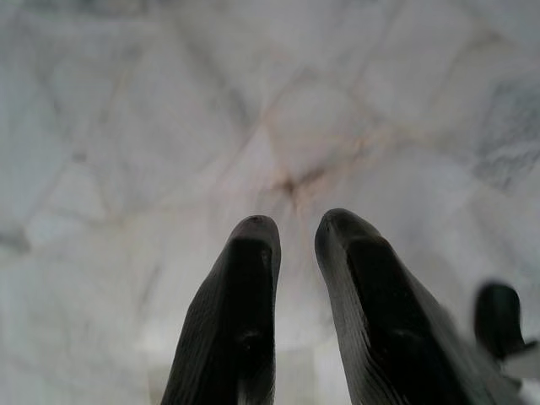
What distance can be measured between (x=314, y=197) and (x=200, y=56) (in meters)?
0.427

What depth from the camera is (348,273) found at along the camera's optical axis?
68mm

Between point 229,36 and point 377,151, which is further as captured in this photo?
point 229,36

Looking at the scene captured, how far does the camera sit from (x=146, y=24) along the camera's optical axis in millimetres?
805

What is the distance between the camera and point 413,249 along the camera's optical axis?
62.4cm

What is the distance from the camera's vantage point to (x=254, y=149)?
67.7 centimetres

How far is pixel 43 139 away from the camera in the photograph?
807mm

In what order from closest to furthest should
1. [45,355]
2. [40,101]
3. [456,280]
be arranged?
[456,280] → [45,355] → [40,101]

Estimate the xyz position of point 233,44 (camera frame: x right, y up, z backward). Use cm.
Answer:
(-9.3, 35.8, -76.8)

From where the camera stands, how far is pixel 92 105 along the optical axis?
0.801 metres

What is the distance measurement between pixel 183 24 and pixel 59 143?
0.406 metres

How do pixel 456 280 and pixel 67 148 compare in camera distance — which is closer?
pixel 456 280

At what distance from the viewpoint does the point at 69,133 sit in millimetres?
800

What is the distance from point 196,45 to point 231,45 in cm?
8.6

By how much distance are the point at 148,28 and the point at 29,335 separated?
746mm

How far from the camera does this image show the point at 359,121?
2.148 ft

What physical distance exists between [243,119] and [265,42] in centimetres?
19.5

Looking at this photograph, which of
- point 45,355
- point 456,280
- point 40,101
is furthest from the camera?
point 40,101

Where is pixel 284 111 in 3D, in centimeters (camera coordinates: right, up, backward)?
(2.0, 18.2, -68.3)

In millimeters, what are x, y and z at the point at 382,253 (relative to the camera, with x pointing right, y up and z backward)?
(22, -10, -70)

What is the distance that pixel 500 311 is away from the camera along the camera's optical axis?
0.558 metres

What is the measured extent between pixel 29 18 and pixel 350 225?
42.19 inches

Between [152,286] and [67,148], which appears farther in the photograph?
[67,148]
